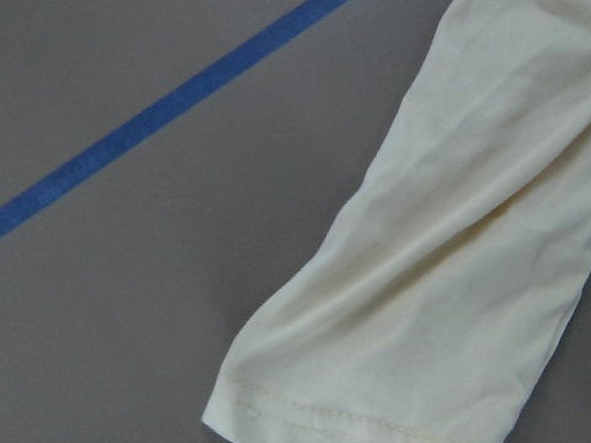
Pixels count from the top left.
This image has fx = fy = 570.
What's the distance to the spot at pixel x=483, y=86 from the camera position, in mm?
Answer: The depth is 207 millimeters.
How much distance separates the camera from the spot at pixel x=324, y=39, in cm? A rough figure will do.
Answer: 22 centimeters or so.
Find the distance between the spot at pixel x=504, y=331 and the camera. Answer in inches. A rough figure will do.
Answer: The spot at pixel x=504, y=331 sits about 7 inches away.
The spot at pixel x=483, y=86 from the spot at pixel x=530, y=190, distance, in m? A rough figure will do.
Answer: Roughly 0.04 meters.
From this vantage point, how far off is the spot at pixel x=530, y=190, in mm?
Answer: Looks like 196 millimeters.
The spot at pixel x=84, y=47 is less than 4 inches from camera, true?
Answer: Nope
